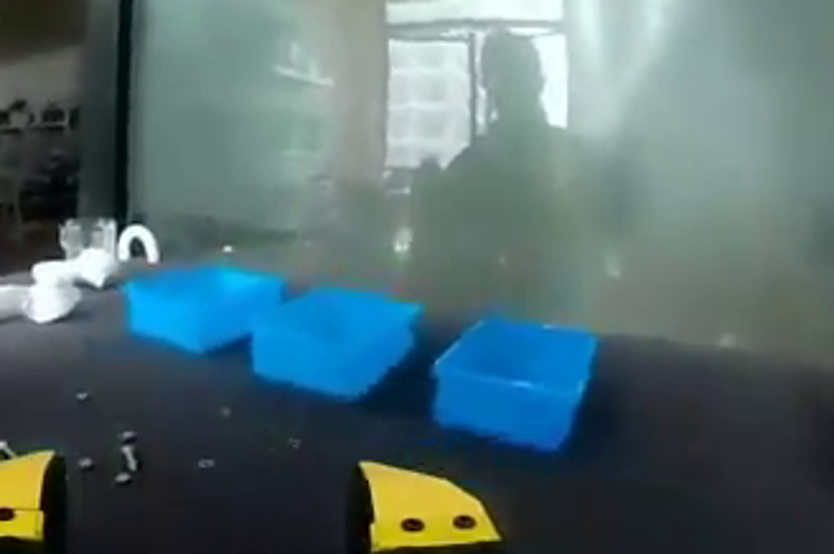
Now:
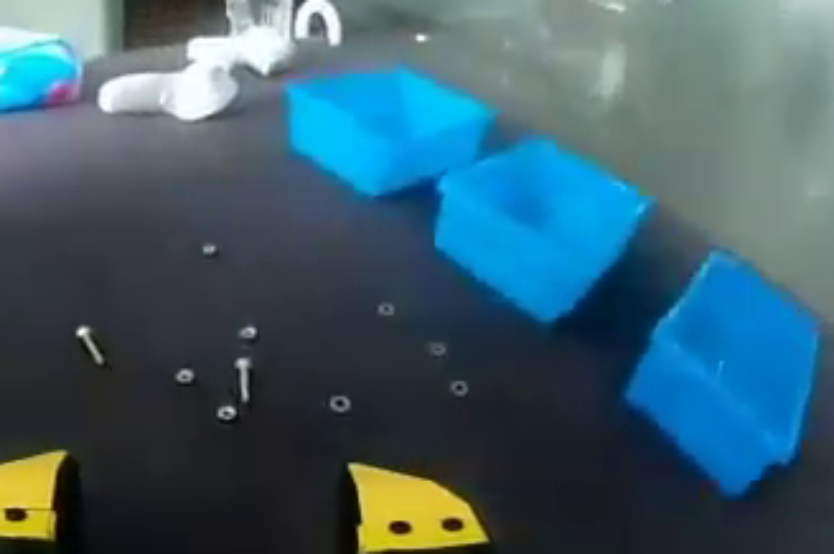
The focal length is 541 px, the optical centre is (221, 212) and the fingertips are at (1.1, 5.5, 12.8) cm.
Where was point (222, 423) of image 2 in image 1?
[120, 484]
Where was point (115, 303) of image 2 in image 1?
[19, 429]
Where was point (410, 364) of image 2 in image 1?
[253, 436]
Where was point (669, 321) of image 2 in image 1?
[450, 357]
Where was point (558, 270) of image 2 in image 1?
[358, 363]
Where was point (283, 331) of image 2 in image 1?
[153, 432]
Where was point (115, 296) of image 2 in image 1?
[18, 425]
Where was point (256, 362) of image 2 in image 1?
[137, 448]
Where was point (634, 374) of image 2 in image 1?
[434, 405]
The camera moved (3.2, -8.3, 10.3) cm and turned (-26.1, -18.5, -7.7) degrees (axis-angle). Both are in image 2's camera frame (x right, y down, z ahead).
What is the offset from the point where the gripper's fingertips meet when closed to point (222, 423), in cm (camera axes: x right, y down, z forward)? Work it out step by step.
Same point in image 1: (120, 484)
Lens distortion: too large to triangulate
Depth ≈ 23.9 cm
Right of the camera ≈ 0.1 cm
Down from the camera ≈ 9.9 cm
From the fingertips = (right, down, depth) − fingertips = (0.1, 9.9, 23.9) − (1.1, 5.5, 12.8) = (-1.0, 4.4, 11.1) cm
Between the fingers? no
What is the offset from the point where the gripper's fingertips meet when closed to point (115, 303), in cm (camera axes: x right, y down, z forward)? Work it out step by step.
Same point in image 1: (19, 429)
Lens distortion: too large to triangulate
Depth ≈ 30.3 cm
Right of the camera ≈ -6.1 cm
Down from the camera ≈ 5.2 cm
From the fingertips = (right, down, depth) − fingertips = (-6.1, 5.2, 30.3) − (1.1, 5.5, 12.8) = (-7.2, -0.3, 17.5) cm
Between the fingers? no
